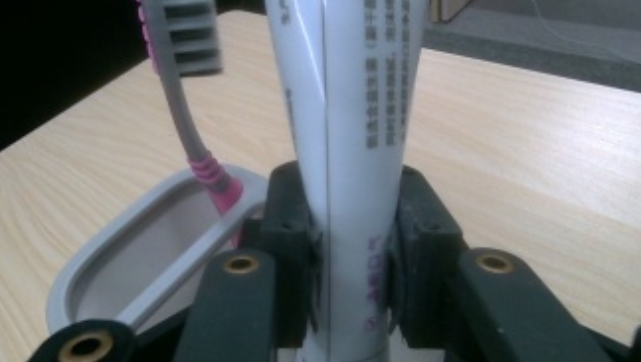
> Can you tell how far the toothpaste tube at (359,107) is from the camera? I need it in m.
around 0.073 m
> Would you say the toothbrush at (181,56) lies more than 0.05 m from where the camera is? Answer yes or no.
yes
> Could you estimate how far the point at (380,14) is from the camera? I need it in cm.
around 6.9 cm
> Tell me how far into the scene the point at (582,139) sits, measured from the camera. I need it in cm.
around 28.8 cm
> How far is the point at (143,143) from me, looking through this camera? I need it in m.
around 0.373 m
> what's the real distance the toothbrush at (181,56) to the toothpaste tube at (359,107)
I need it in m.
around 0.059 m
